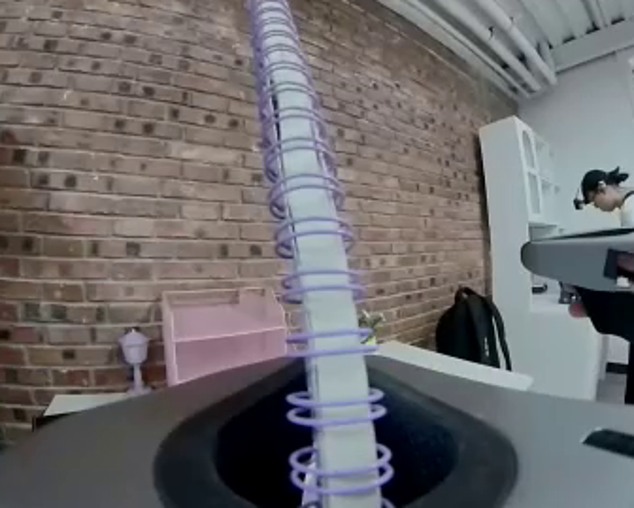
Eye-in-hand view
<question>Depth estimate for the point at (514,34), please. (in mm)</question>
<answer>The camera is 1333 millimetres from the point at (514,34).</answer>
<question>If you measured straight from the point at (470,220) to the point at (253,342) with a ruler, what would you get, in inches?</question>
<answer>About 60.0 inches apart.</answer>
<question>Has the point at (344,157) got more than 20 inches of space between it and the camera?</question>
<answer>yes</answer>
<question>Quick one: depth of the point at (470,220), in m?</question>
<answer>Somewhere near 1.606 metres.</answer>
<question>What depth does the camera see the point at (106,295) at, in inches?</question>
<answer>The depth is 27.2 inches.</answer>
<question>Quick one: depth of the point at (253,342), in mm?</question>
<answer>604 millimetres, roughly.</answer>
